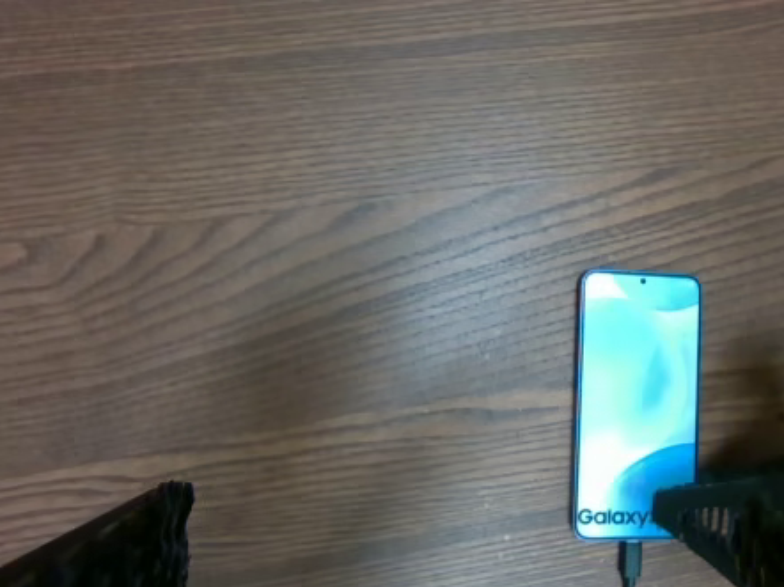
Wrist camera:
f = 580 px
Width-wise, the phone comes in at 7.5 cm.
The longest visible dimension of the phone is 15.7 cm.
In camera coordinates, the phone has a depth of 34.0 cm.
